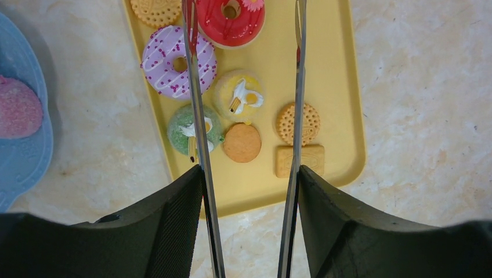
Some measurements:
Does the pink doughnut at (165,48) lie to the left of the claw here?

Yes.

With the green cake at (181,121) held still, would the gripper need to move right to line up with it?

No.

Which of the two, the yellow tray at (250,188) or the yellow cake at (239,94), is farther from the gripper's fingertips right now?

The yellow tray.

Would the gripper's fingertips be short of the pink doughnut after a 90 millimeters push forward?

Yes.

